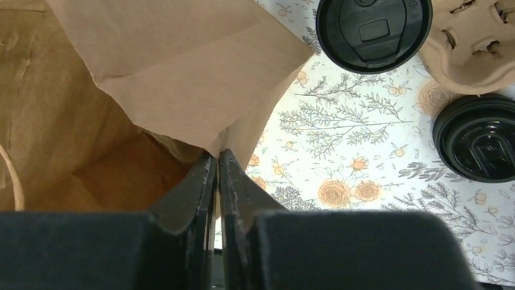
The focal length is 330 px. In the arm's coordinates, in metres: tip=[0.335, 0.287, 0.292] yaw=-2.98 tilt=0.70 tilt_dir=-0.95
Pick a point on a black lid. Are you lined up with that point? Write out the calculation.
Black lid: at (374, 7)
Where the gripper would land if lowered straight down: (302, 74)
Error right in the image ≈ 0.068 m
Error up in the image ≈ 0.072 m
Image right, in the arm's axes = (cos(yaw), sin(yaw)) = (cos(-2.98), sin(-2.98)) = (-0.987, -0.161)
Image up, in the arm's axes = (-sin(yaw), cos(yaw)) = (0.161, -0.987)
Move = error right * image right + error up * image up = 0.068 * (-0.987, -0.161) + 0.072 * (0.161, -0.987) = (-0.056, -0.082) m
Target = tip + move = (0.335, 0.287) + (-0.056, -0.082) = (0.279, 0.205) m
Distance to move = sqrt((-0.056)^2 + (-0.082)^2) = 0.099 m
Lined up (within 0.02 m)? 0.099 >= 0.02, so no
